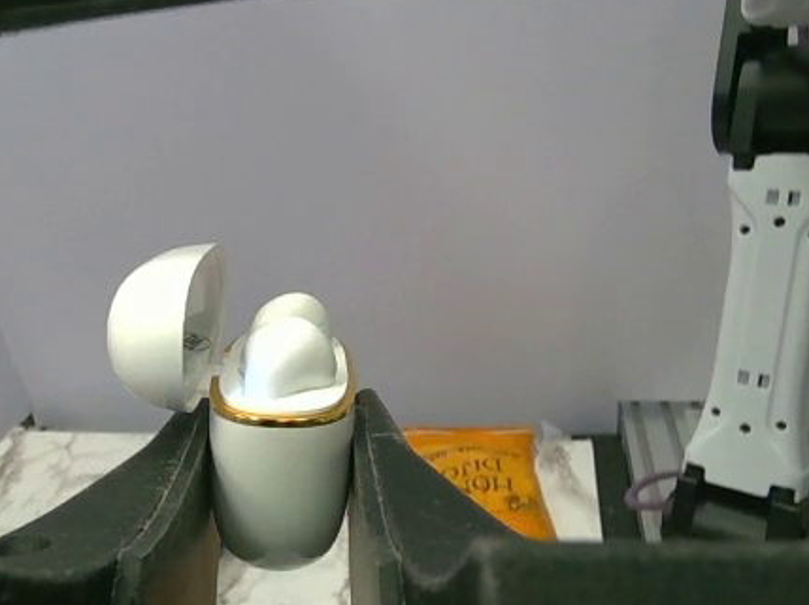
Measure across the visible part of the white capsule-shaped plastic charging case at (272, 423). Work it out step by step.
Physical size ≈ 5.2 cm
Edge pixels: (164, 253), (338, 527)
Apparent size = √((338 − 164)² + (527 − 253)²) = 325 px
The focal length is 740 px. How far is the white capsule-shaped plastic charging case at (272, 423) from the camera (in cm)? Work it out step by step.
Depth = focal length × physical size ÷ apparent size = 740 × 5.2 ÷ 325 = 11.8 cm
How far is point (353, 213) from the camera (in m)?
0.763
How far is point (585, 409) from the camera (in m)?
0.792
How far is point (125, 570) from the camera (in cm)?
6.6
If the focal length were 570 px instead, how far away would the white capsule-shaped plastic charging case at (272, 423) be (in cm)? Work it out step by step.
Depth = focal length × physical size ÷ apparent size = 570 × 5.2 ÷ 325 = 9.1 cm
